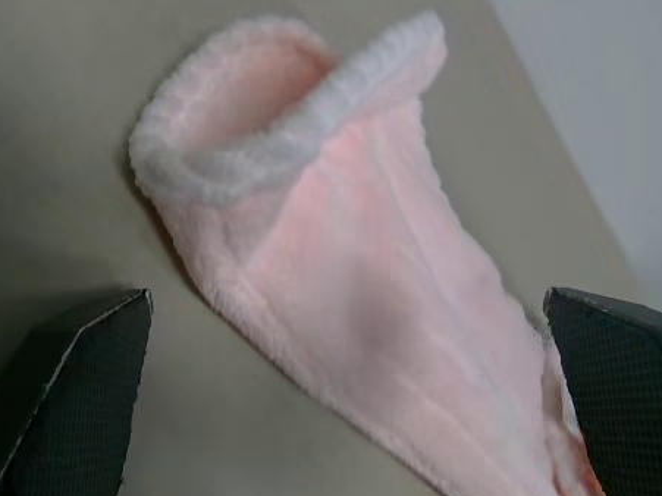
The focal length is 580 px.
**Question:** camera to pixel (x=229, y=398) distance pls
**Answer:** About 11.0 cm.

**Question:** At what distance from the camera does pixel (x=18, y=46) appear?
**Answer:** I'd say 9.9 cm.

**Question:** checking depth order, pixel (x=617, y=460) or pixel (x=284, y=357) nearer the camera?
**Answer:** I'd say pixel (x=617, y=460).

